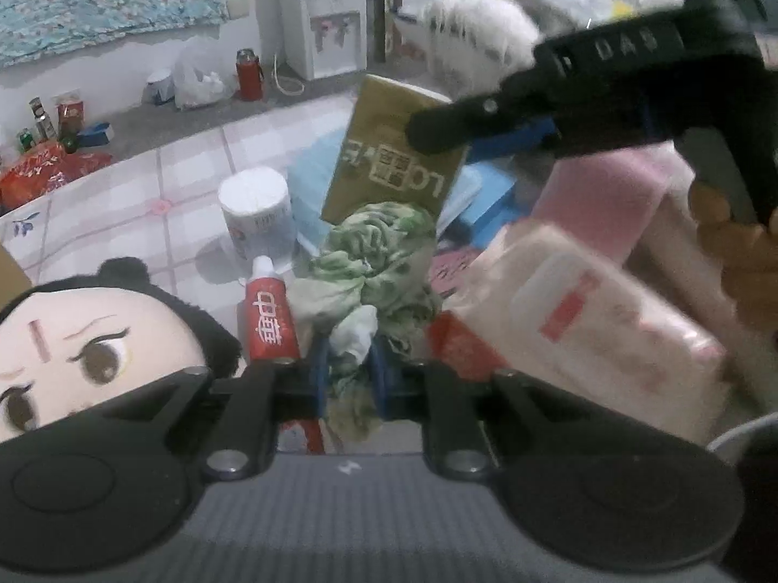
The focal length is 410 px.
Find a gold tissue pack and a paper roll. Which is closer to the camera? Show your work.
Gold tissue pack: at (394, 161), depth ≈ 16.7 cm
Paper roll: at (255, 210), depth ≈ 26.4 cm
Comparison: 16.7 < 26.4
Answer: gold tissue pack
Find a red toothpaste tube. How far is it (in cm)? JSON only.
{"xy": [272, 318], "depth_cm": 24.6}
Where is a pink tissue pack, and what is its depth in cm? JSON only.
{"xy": [588, 313], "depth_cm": 19.5}
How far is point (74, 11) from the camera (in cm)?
106.7
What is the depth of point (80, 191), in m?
0.39
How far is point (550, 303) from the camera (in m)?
0.20
